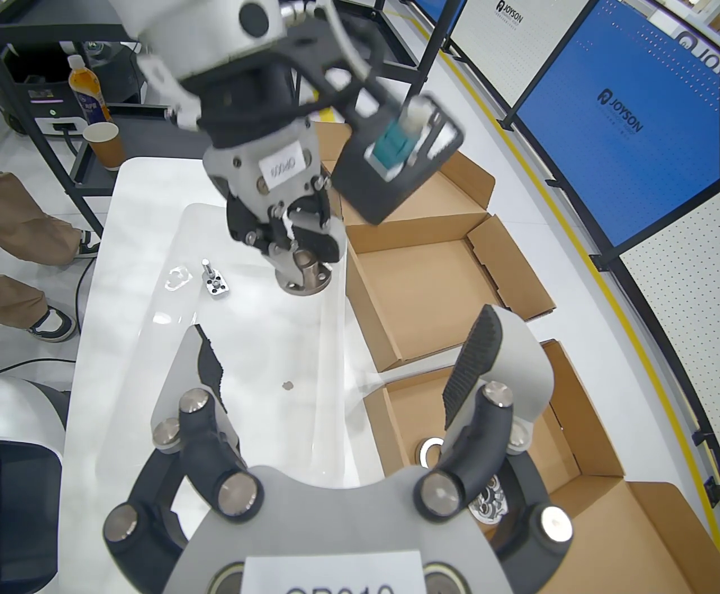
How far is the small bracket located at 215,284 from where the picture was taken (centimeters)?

36.3 cm.

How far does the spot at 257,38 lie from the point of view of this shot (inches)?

4.7 in.

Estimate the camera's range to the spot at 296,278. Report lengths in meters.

0.245 m.

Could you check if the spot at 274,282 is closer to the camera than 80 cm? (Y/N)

Y.

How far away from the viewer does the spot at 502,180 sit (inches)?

56.5 in.

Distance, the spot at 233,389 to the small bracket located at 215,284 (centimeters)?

14.0 cm.

